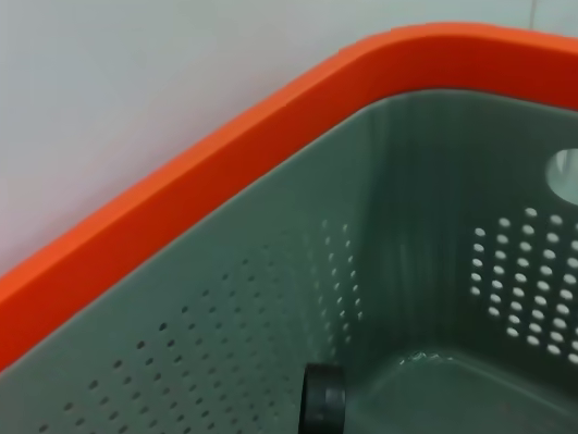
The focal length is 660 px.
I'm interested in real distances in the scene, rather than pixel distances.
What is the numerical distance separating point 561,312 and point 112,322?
0.639 feet

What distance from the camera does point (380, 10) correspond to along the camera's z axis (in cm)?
29.2

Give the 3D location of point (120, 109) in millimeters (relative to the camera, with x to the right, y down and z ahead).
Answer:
(-55, -35, 218)

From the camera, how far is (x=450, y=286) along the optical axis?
1.057 ft

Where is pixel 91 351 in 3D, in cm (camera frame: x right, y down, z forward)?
(-6.3, 4.3, 21.2)

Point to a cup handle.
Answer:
(321, 407)

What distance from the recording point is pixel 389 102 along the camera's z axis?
258mm

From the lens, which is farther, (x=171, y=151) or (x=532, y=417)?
(x=532, y=417)

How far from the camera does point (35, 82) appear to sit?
194 mm

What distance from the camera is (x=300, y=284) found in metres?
0.280

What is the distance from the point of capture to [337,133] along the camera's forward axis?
252mm

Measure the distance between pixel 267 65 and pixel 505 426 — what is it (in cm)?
20.9

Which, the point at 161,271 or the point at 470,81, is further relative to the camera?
the point at 470,81

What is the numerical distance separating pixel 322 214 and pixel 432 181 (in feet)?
0.166

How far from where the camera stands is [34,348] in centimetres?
19.5

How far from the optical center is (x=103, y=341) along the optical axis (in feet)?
0.700

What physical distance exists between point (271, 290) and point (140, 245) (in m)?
0.073

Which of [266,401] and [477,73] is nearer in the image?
[477,73]
